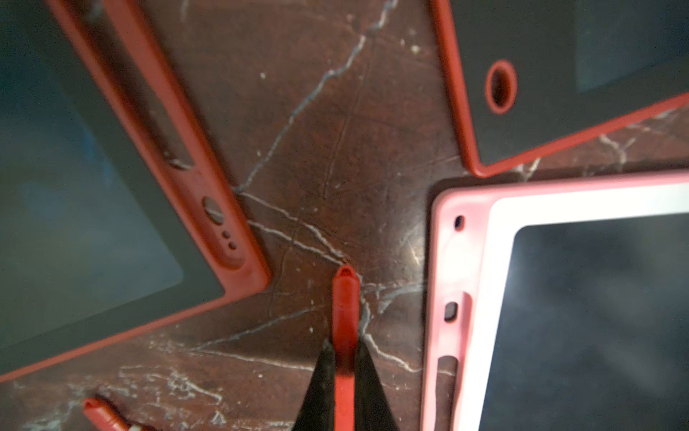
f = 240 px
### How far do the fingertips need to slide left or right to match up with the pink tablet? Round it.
3 in to the right

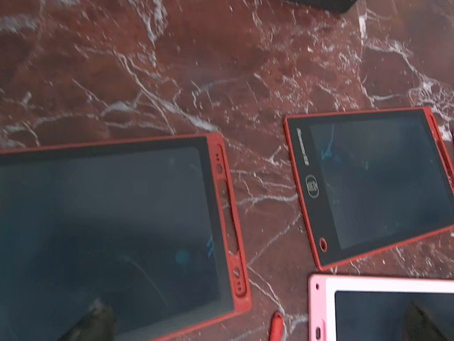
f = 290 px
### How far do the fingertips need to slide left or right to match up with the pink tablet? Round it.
4 in to the right

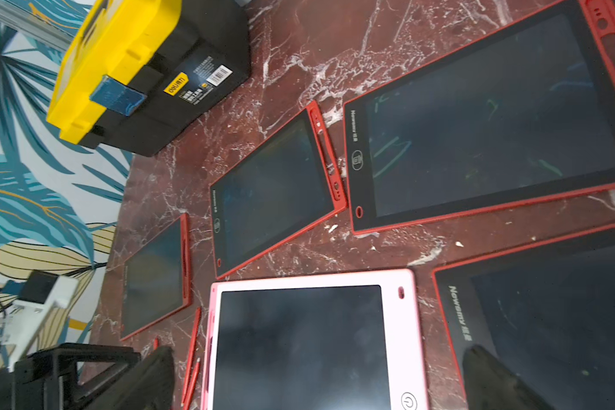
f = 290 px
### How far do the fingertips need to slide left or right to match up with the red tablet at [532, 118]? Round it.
6 in to the right

